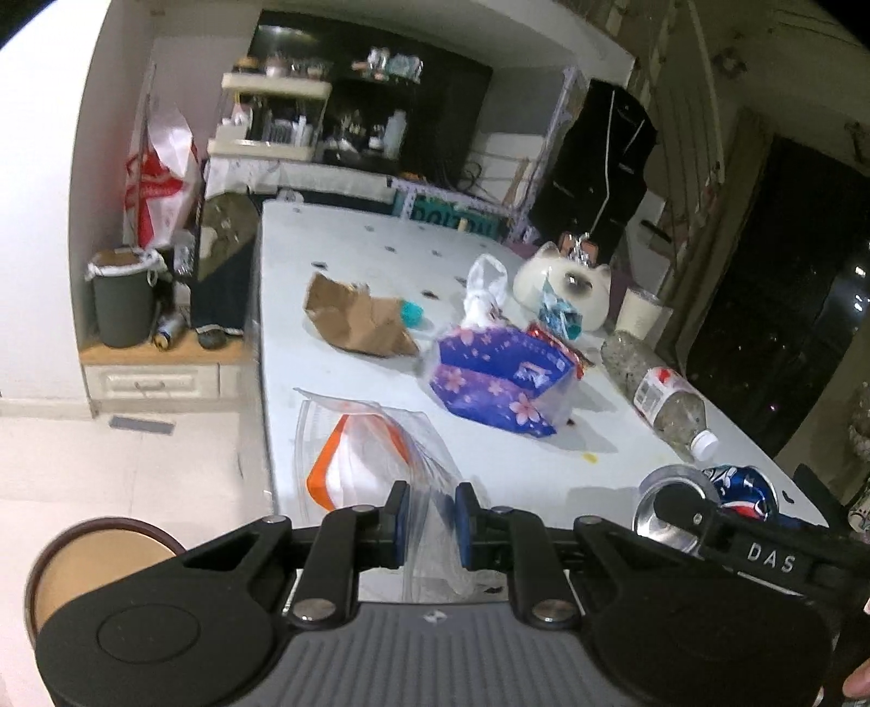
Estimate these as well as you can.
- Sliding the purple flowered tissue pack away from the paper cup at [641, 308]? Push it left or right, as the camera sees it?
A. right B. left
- B
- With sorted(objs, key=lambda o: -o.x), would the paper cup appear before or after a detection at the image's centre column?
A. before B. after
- A
